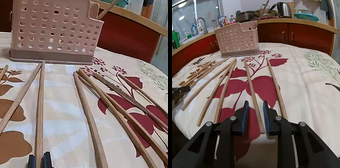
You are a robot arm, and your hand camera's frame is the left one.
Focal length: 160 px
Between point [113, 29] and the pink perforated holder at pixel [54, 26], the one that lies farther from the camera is point [113, 29].
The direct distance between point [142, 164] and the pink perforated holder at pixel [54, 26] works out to 25.9 centimetres.
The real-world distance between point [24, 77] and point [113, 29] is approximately 62.4 centimetres.
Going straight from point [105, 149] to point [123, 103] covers 11.1 centimetres.
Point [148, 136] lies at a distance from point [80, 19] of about 23.2 centimetres.
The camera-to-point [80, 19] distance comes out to 28.7 centimetres.
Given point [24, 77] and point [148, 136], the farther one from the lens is point [24, 77].
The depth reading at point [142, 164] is 14.9 centimetres.
